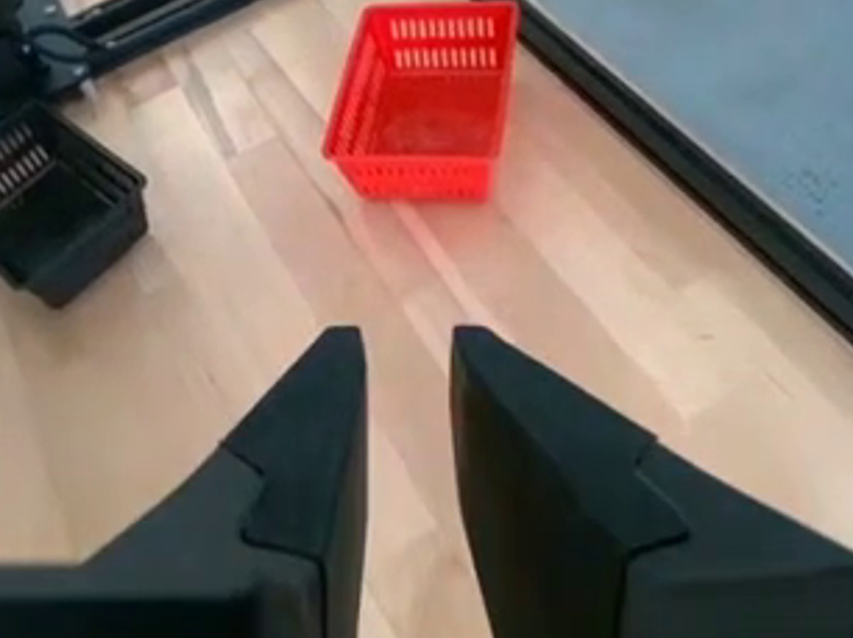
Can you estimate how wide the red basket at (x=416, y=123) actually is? Looks like 0.121 m.
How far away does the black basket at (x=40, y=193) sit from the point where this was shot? The camera is 0.697 m from the black basket at (x=40, y=193).
